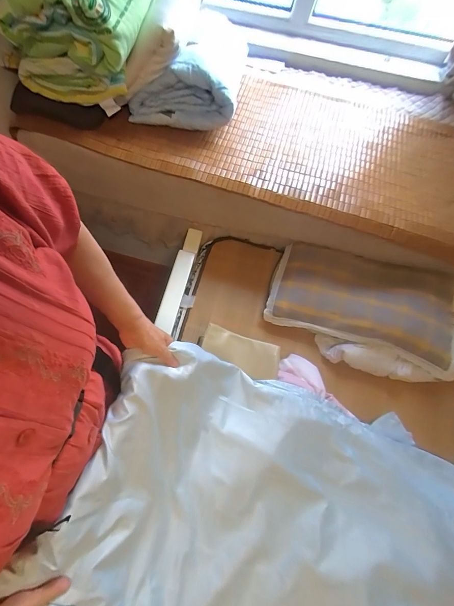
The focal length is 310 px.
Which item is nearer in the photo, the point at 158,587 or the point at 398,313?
the point at 158,587

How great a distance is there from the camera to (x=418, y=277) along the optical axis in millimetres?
1025

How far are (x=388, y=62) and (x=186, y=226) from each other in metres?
0.944

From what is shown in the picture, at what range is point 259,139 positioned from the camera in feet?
3.255

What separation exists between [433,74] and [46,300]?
150.7 centimetres

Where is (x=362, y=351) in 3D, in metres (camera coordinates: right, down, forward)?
(0.373, 0.140, 0.948)

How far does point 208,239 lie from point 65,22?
676 mm

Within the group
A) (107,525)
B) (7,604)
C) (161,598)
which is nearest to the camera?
(7,604)

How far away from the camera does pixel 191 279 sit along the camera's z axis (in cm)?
101.5

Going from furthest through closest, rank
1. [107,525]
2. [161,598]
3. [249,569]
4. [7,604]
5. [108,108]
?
[108,108] > [249,569] > [161,598] > [107,525] > [7,604]

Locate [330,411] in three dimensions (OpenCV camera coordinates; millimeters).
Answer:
(234, 261, 777)

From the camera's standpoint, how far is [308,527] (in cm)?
66.6

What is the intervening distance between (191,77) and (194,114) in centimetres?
11.6

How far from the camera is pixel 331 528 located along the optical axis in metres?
0.673

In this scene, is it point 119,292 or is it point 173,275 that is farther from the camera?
point 173,275

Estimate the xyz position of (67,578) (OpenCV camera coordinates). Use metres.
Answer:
(-0.243, 0.413, 0.426)

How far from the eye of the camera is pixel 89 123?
0.874 meters

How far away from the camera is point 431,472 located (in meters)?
0.841

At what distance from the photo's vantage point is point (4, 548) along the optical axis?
0.702 feet

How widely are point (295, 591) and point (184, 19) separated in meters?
1.682

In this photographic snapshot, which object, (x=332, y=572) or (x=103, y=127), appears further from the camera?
(x=103, y=127)

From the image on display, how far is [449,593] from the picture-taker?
688 mm

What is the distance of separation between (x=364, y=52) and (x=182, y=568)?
1.626 metres
